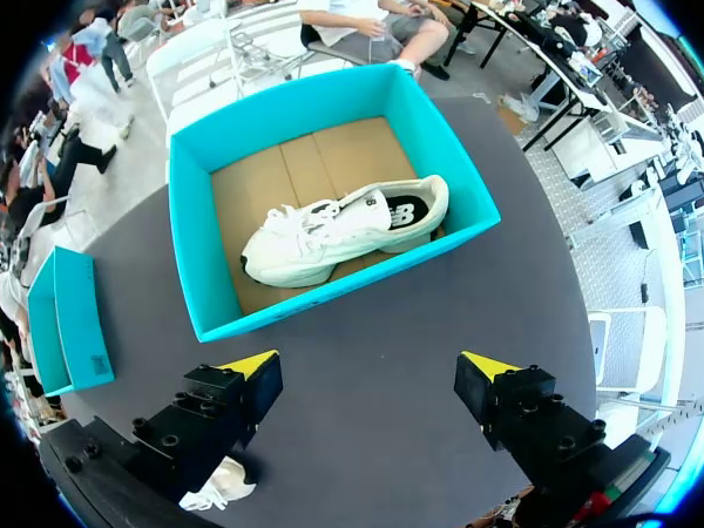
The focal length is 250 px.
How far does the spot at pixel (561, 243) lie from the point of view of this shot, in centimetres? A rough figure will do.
About 41 centimetres from the camera.

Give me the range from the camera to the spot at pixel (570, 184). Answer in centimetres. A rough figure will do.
I'd estimate 137 centimetres.

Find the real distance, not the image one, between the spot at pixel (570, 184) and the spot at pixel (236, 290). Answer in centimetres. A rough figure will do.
233 centimetres

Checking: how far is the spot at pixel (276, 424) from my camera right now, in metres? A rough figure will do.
Maybe 0.33 metres.

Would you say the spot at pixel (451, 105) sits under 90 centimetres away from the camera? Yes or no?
Yes

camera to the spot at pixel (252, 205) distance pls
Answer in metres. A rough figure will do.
It's about 0.38 metres away.

